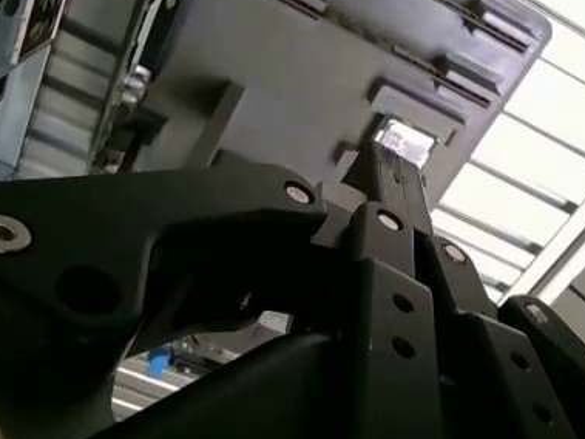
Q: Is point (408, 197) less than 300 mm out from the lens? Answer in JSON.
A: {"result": true}
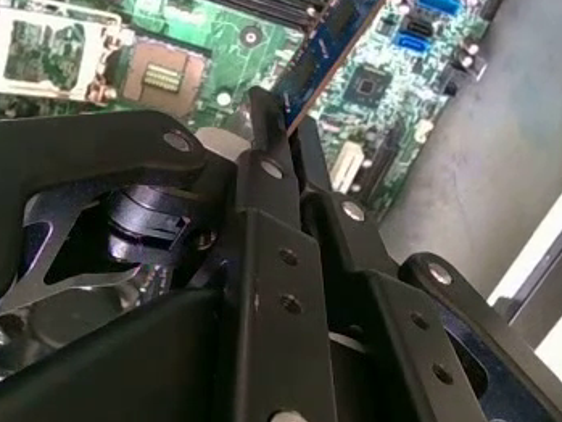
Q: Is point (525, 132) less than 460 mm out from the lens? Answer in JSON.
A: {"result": true}
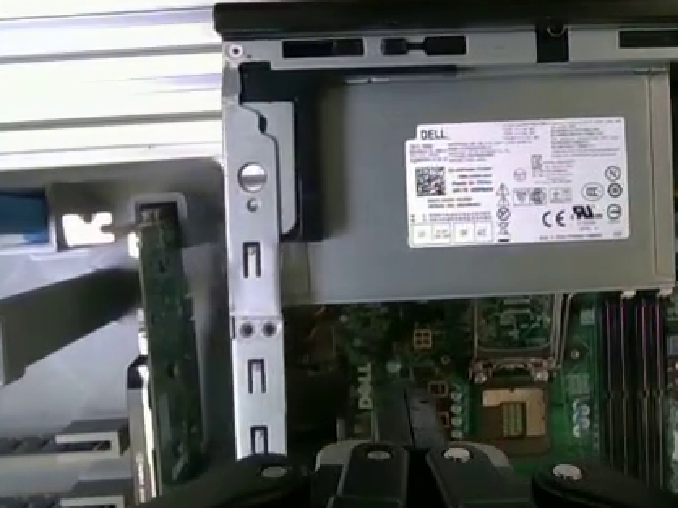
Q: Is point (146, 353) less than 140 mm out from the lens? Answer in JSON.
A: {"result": false}
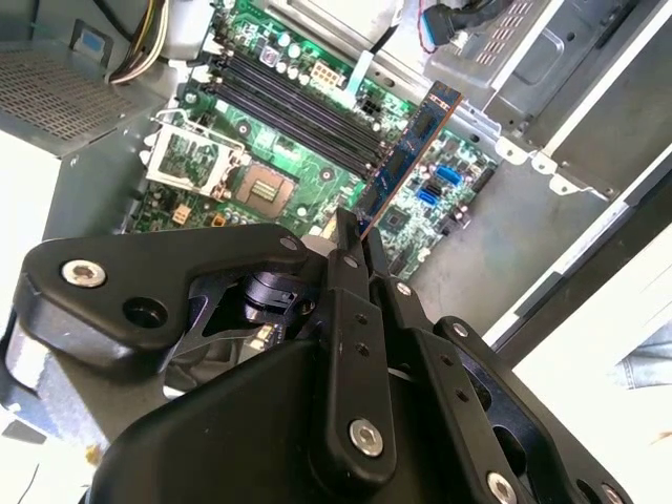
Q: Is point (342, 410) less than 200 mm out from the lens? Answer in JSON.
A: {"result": true}
